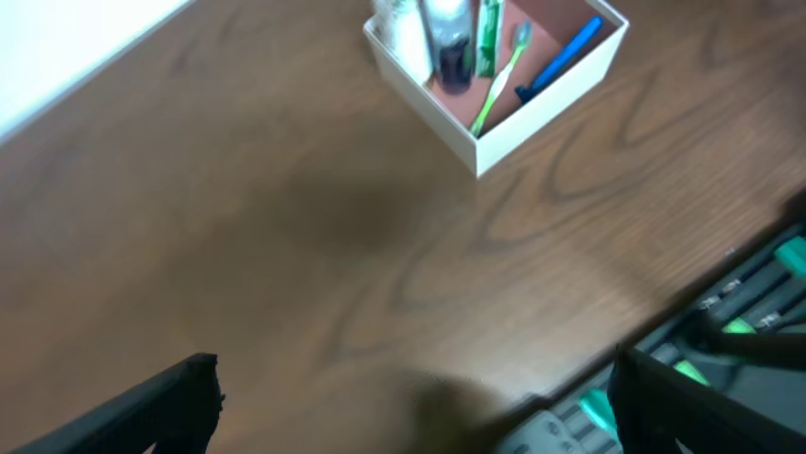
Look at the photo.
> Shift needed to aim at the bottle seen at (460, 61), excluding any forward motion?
Right 5.6 centimetres, up 4.0 centimetres.
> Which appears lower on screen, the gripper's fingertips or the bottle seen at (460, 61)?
The gripper's fingertips.
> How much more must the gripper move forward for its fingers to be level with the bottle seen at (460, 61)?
40.1 centimetres.
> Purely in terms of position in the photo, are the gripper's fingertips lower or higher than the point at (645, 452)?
Higher.
